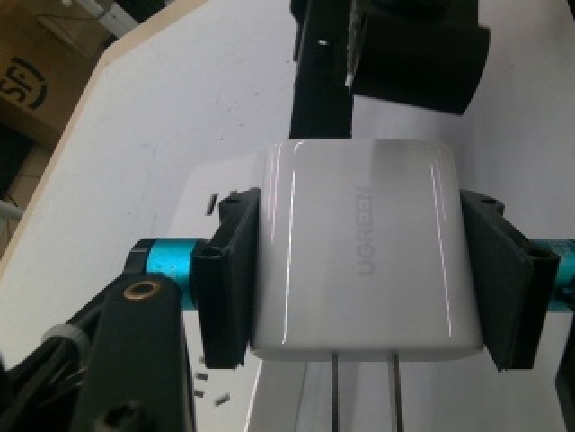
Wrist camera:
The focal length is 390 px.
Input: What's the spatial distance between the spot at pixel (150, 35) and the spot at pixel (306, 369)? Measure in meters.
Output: about 0.489m
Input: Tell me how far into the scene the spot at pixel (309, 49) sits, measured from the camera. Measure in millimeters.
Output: about 143mm
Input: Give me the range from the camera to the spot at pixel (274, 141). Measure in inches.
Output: about 10.1in
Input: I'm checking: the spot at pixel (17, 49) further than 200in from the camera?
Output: nope
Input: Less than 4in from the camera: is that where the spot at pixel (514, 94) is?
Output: nope
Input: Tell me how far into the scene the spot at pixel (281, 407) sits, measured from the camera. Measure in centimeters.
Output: about 15.4cm
